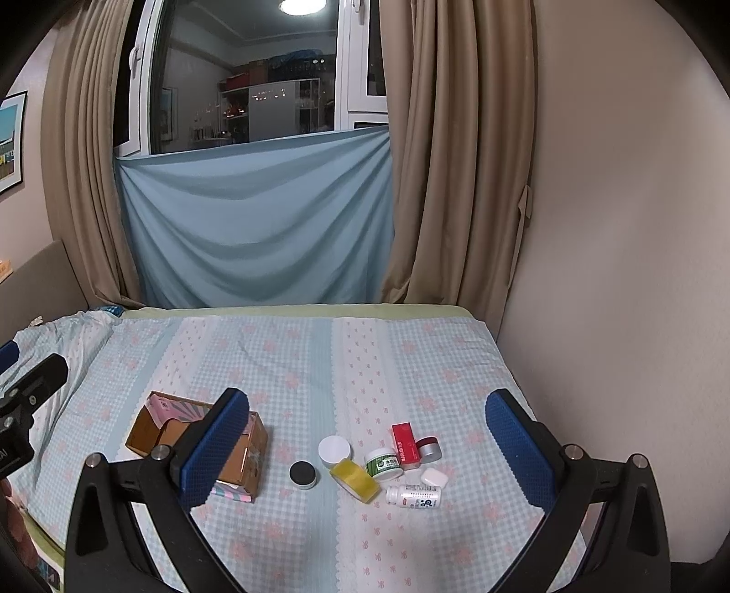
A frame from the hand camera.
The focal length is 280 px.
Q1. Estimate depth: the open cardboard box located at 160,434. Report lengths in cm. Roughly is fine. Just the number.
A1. 52

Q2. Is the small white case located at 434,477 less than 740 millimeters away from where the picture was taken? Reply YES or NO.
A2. YES.

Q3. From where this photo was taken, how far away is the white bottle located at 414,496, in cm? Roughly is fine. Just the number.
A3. 45

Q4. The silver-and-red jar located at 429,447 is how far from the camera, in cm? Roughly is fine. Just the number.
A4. 54

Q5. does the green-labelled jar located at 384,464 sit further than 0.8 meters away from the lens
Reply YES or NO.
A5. NO.

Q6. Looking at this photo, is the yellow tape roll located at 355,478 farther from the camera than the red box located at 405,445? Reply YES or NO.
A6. NO.

